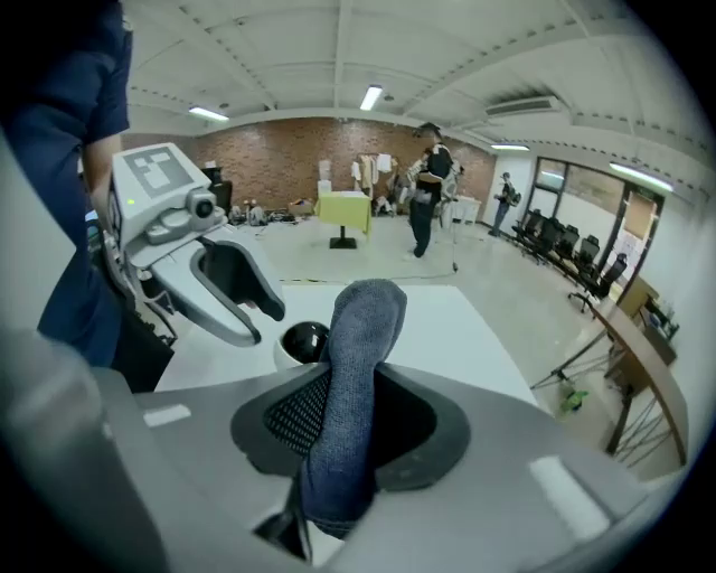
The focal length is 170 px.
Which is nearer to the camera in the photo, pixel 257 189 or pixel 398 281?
pixel 398 281

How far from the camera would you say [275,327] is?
11.24 inches

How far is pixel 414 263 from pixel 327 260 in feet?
3.768

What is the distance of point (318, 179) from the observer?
3.846 meters

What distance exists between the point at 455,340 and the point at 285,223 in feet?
12.386

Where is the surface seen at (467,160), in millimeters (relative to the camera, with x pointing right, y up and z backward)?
(3135, 3383, -3622)

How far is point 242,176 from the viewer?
137.20 inches

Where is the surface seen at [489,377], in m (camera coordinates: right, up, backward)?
(0.221, -0.158, -0.213)

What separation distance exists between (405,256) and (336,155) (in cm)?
323.7

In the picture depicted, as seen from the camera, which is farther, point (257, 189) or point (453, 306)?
point (257, 189)

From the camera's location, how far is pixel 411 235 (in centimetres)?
303.8

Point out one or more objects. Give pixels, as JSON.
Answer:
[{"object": "cloth", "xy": [358, 348]}]

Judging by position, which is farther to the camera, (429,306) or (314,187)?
(314,187)

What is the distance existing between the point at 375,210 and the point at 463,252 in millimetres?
2379

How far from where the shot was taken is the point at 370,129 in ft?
10.705

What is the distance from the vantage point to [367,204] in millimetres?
1944

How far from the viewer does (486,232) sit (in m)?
3.767

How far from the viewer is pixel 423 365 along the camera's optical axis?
0.789 ft
